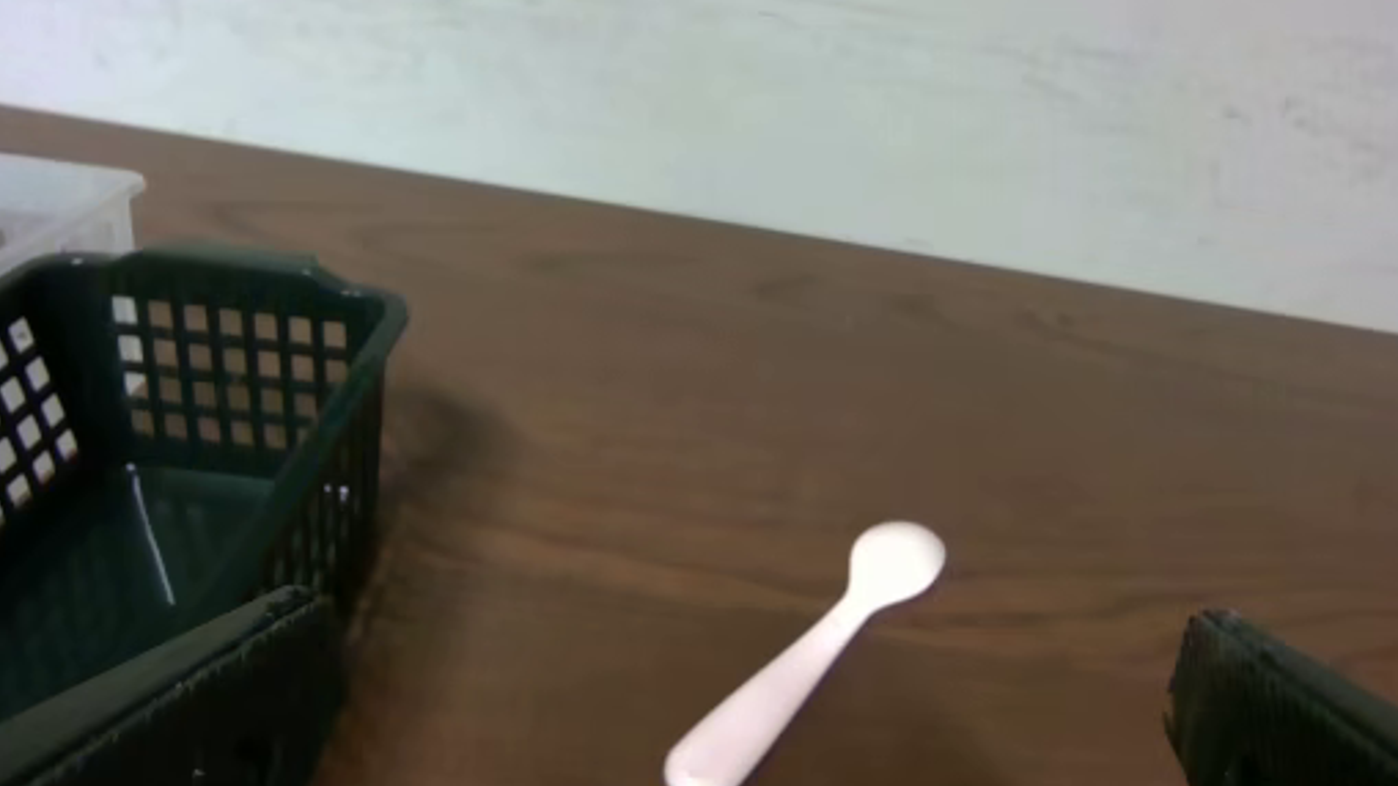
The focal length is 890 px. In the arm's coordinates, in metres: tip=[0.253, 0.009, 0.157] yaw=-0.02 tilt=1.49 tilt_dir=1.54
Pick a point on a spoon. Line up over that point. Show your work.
Spoon: pixel (896, 556)
Where the gripper would land: below the image
Offset right in the image ≈ 0.073 m
Offset up in the image ≈ 0.206 m
Image right, in the arm's axes = (cos(yaw), sin(yaw)) = (cos(-0.02), sin(-0.02)) = (1.000, -0.020)
Image up, in the arm's axes = (-sin(yaw), cos(yaw)) = (0.020, 1.000)
Move = offset right × image right + offset up × image up = 0.073 × (1.000, -0.020) + 0.206 × (0.020, 1.000) = (0.077, 0.205) m
Target = tip + move = (0.253, 0.009) + (0.077, 0.205) = (0.330, 0.214) m
Length of the move = √(0.077² + 0.205²) = 0.219 m
Lined up to begin with (within 0.02 m)? 0.219 ≥ 0.02, so no
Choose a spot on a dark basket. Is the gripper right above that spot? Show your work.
Dark basket: pixel (133, 402)
Where the gripper would land: below the image
Offset right in the image ≈ -0.218 m
Offset up in the image ≈ 0.208 m
Image right, in the arm's axes = (cos(yaw), sin(yaw)) = (cos(-0.02), sin(-0.02)) = (1.000, -0.020)
Image up, in the arm's axes = (-sin(yaw), cos(yaw)) = (0.020, 1.000)
Move = offset right × image right + offset up × image up = -0.218 × (1.000, -0.020) + 0.208 × (0.020, 1.000) = (-0.214, 0.212) m
Target = tip + move = (0.253, 0.009) + (-0.214, 0.212) = (0.039, 0.221) m
Length of the move = √((-0.214)² + 0.212²) = 0.301 m
Lined up (within 0.02 m)? 0.301 ≥ 0.02, so no
